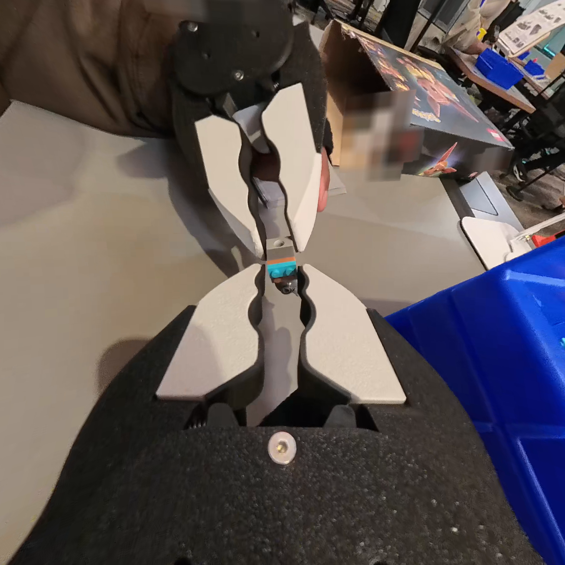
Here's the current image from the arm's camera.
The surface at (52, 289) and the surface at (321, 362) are 18.3 centimetres apart.
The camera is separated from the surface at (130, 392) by 6.3 centimetres.
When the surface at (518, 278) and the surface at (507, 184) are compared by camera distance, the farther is the surface at (507, 184).
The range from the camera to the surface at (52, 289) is 15.5 centimetres.
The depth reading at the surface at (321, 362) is 7.3 centimetres.
